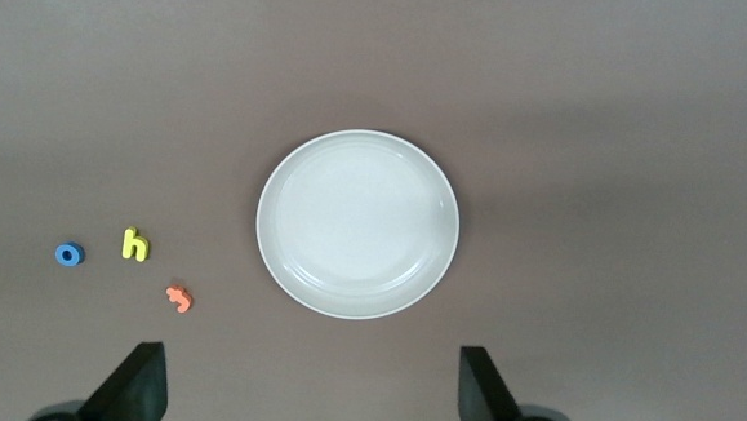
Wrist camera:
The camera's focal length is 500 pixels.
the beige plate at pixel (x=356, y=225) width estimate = 20 centimeters
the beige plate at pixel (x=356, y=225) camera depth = 51 centimeters
